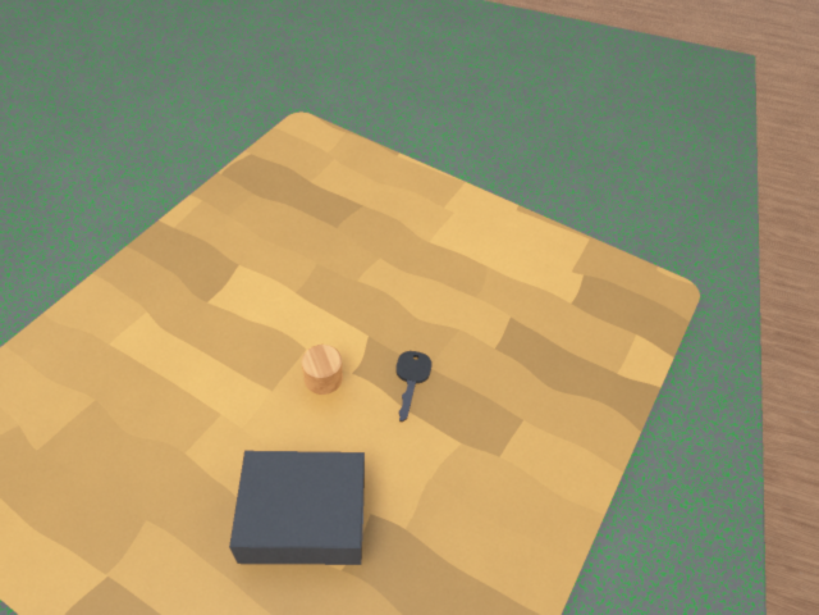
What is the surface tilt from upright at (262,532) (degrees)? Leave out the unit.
90
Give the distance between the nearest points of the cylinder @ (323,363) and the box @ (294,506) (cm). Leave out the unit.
5.4
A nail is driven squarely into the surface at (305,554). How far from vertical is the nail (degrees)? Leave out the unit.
89
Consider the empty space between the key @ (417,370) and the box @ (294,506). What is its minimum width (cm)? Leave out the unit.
4.1
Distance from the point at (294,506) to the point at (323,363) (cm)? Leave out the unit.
9.7
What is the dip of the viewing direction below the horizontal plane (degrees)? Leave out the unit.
52
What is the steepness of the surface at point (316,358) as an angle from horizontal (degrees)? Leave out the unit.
0
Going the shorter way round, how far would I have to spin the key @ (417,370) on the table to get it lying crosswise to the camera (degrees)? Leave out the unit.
78
